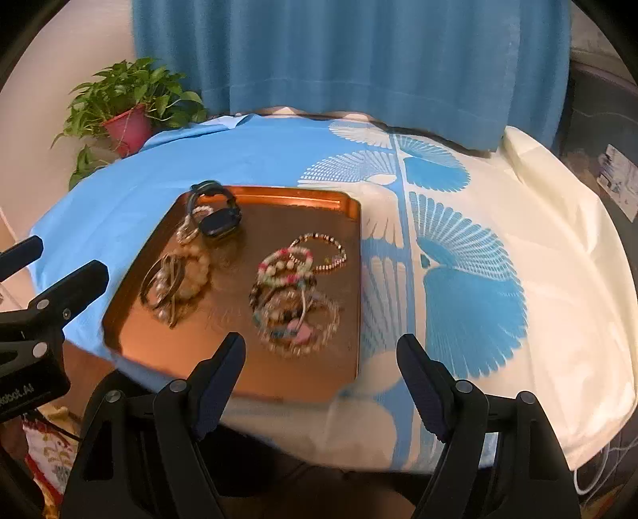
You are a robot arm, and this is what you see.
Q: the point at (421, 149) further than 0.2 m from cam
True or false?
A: true
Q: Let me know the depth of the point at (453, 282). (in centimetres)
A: Somewhere near 23.1 cm.
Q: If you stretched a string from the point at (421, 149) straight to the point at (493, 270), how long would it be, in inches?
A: Just about 13.7 in.
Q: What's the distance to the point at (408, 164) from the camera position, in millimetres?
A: The point at (408, 164) sits about 405 mm away.
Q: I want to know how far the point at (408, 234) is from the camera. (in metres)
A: 0.277 m from the camera.
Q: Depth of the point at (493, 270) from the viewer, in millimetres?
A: Looks like 243 mm.
